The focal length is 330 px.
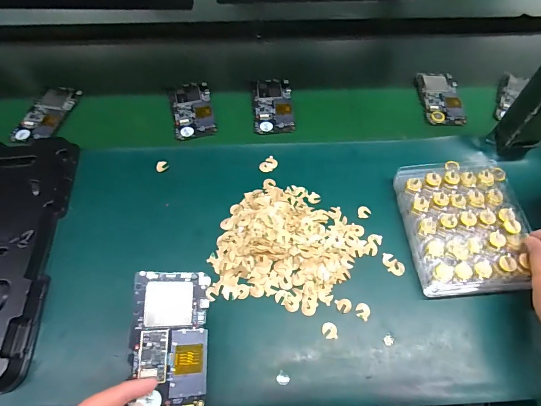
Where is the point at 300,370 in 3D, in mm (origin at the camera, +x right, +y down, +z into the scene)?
(34, 184, 352)

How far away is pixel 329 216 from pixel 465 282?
0.182m

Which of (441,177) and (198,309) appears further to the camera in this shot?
(441,177)

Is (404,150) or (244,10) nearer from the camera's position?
(404,150)

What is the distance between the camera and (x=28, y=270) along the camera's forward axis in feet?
1.338

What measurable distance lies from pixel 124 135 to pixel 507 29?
83.0 cm

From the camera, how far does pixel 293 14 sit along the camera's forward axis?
784 millimetres

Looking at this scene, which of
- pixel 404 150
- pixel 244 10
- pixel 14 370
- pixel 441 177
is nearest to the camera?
pixel 14 370

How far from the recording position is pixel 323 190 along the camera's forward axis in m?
0.473

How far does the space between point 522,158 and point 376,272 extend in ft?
0.977

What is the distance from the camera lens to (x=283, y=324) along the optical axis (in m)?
0.378

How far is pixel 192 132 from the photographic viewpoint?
0.551m

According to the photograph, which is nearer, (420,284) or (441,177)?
(420,284)

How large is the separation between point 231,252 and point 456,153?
360 mm

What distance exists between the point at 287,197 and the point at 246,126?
6.12 inches

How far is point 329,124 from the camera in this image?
0.549 meters

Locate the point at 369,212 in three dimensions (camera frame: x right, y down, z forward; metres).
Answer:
(0.137, 0.014, 0.447)

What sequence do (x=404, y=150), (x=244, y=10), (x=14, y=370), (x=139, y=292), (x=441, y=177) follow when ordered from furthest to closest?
(x=244, y=10) → (x=404, y=150) → (x=441, y=177) → (x=14, y=370) → (x=139, y=292)

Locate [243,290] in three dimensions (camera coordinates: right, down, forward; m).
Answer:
(-0.031, 0.106, 0.397)

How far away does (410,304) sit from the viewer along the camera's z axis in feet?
1.249

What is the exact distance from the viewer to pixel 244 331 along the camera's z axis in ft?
1.232

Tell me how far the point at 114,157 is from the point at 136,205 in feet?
0.316

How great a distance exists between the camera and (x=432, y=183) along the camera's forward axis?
43.5cm
